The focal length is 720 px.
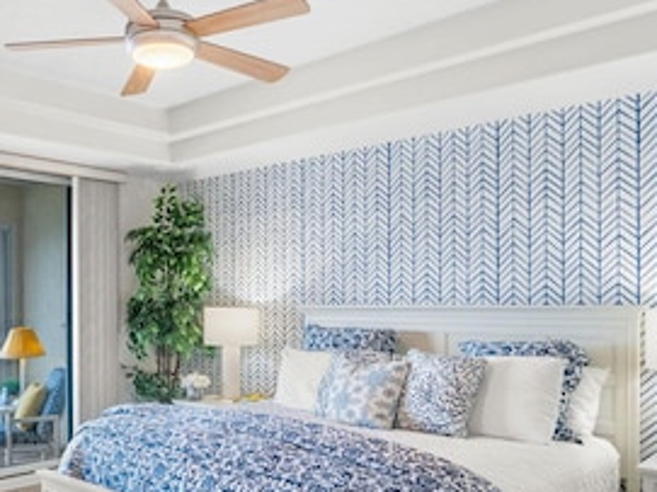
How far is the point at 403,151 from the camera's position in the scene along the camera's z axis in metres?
4.81

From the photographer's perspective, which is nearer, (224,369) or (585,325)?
(585,325)

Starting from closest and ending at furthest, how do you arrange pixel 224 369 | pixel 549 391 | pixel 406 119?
1. pixel 549 391
2. pixel 406 119
3. pixel 224 369

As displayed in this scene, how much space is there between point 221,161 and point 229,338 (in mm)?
1283

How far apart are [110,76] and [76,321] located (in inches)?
73.0

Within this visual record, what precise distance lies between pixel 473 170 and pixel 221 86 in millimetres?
1632

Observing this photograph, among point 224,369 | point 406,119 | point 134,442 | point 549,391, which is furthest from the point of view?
point 224,369

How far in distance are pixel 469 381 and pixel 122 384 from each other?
2.92 m

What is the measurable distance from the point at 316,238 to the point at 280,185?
525mm

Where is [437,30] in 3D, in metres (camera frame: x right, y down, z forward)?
(0.50, -1.06, 3.86)

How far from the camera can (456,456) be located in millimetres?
3112

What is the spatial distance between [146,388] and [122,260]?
103 centimetres

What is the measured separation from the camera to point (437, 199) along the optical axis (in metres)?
4.66

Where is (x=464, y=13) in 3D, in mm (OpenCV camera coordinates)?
(602, -1098, 3757)

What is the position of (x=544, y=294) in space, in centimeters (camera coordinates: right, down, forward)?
(113, 28, 426)

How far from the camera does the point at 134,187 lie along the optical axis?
220 inches

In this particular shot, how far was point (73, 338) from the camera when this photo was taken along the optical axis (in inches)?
199

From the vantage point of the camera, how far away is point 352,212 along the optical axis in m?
5.01

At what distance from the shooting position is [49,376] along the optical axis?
5.00 metres

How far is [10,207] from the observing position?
4844 millimetres

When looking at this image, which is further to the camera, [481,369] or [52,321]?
[52,321]

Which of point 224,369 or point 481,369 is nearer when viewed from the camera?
point 481,369

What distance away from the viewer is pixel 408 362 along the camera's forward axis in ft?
12.8
